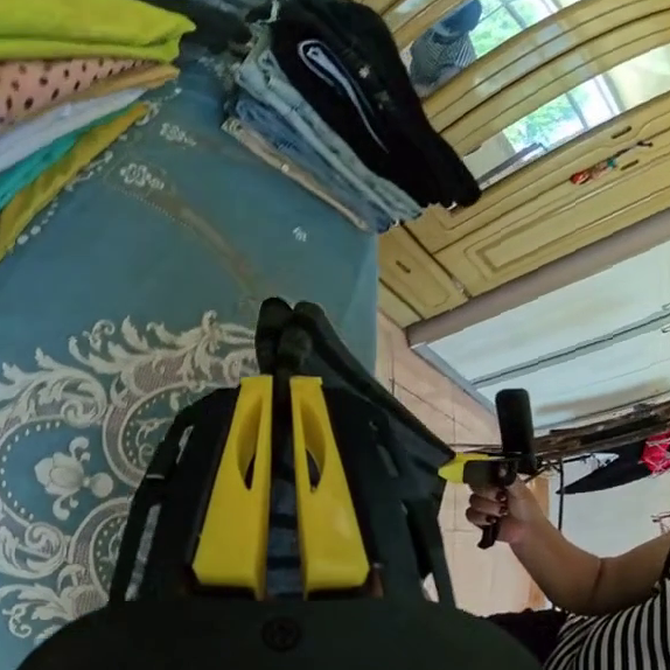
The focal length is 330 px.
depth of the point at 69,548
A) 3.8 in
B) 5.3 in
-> B) 5.3 in
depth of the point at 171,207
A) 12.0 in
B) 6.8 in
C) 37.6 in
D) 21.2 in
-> A) 12.0 in
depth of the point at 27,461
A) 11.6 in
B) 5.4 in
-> B) 5.4 in
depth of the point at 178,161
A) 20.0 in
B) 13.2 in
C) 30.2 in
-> B) 13.2 in
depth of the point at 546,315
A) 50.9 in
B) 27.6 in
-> A) 50.9 in
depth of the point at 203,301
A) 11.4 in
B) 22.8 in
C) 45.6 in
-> A) 11.4 in
